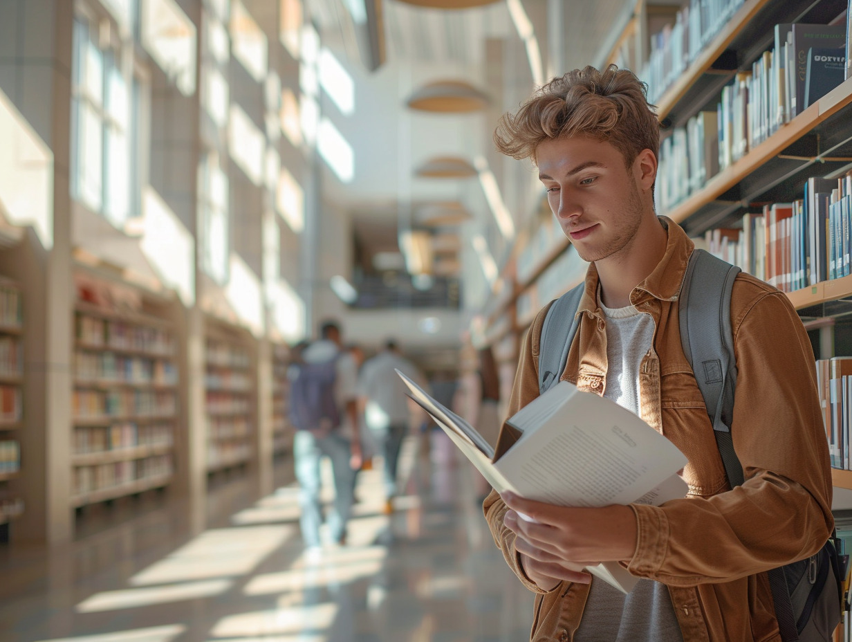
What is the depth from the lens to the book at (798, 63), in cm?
202.1
